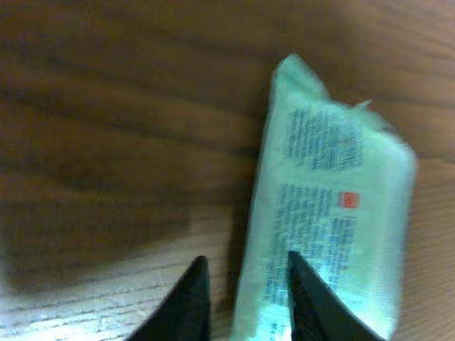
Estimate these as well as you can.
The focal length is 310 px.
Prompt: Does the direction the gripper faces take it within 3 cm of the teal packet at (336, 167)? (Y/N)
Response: N

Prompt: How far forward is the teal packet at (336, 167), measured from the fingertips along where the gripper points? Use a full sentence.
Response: The fingertips would draw level with the teal packet at (336, 167) after a forward move of 1.0 in.

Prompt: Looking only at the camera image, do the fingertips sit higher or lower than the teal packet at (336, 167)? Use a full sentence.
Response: The fingertips are lower in the camera image.

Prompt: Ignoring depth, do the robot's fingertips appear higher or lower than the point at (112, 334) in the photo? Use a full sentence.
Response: The robot's fingertips are higher in the photo.

